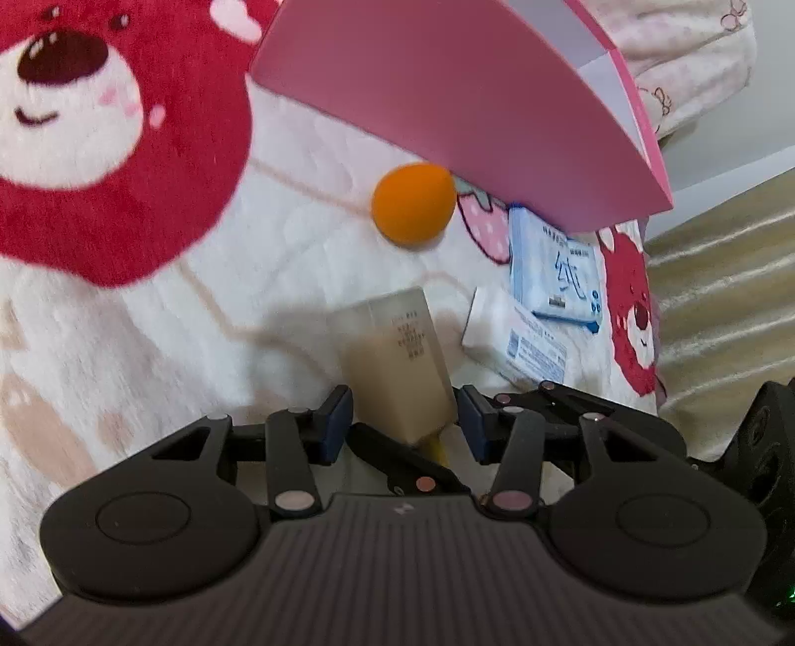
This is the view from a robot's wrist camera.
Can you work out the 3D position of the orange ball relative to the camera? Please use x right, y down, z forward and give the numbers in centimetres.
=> (0.6, -5.0, 16.2)
